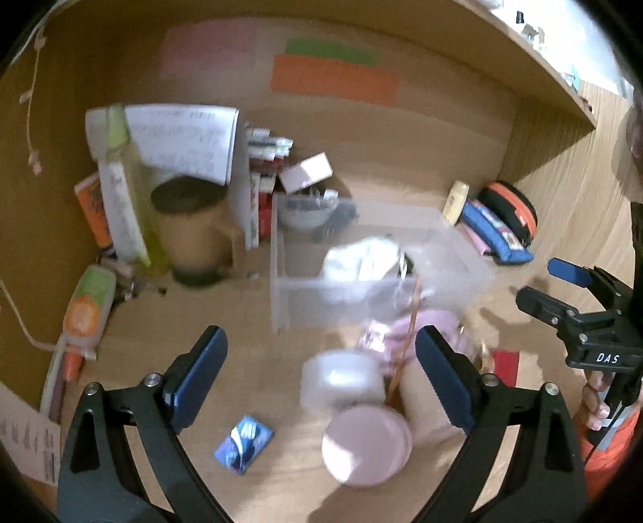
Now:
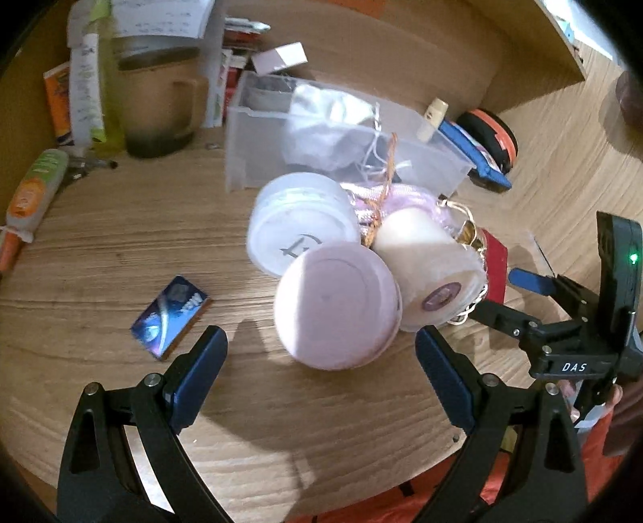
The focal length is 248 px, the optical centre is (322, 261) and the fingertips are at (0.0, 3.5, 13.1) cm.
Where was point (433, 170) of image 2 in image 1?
[454, 292]
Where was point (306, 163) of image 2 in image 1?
[342, 303]
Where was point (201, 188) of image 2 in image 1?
[249, 327]
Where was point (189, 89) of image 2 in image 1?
[227, 236]
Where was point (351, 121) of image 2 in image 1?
[378, 273]
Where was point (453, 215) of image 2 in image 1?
[469, 340]
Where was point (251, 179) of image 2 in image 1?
[295, 323]
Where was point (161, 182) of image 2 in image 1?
[212, 317]
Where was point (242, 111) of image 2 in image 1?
[285, 284]
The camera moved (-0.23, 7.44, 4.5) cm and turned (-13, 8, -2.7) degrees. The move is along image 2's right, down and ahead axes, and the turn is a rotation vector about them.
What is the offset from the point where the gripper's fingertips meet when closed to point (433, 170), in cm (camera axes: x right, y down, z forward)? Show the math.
In image 1: (454, 292)
Lens distortion: too large to triangulate
Estimated depth ≈ 22.7 cm
Right of the camera ≈ 11.6 cm
Down from the camera ≈ -9.5 cm
From the fingertips = (right, down, depth) - fingertips = (11.6, -9.5, 22.7) - (0.0, 3.5, 13.1) = (11.6, -13.0, 9.6) cm
Is that point where the fingertips would close? no
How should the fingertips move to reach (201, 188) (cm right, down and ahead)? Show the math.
In image 1: (249, 327)
Lens distortion: too large to triangulate
Estimated depth ≈ 19.4 cm
Right of the camera ≈ -10.8 cm
Down from the camera ≈ -6.6 cm
From the fingertips = (right, down, depth) - fingertips = (-10.8, -6.6, 19.4) - (0.0, 3.5, 13.1) = (-10.8, -10.1, 6.3) cm
Is that point where the fingertips would close? no
